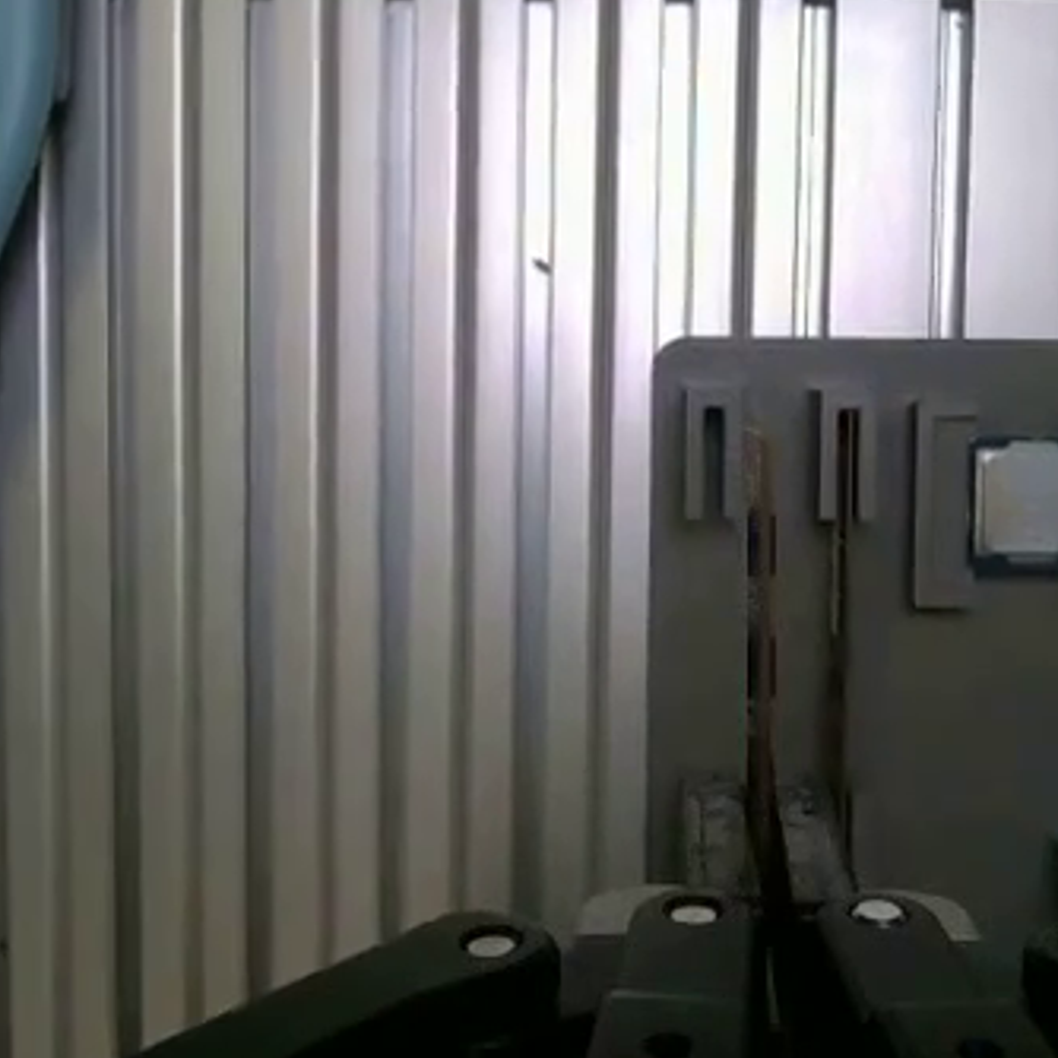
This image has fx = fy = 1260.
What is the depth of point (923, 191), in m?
0.356
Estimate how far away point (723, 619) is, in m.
0.357
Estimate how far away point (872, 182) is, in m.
0.356
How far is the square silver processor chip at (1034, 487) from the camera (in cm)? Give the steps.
Physical size ≈ 3.4 cm
Endpoints: (1034, 441), (1034, 565)
Size in the image = 565 - 441 = 124 px
Depth = focal length * physical size / size in the image = 1260 * 3.4 / 124 = 34.5 cm
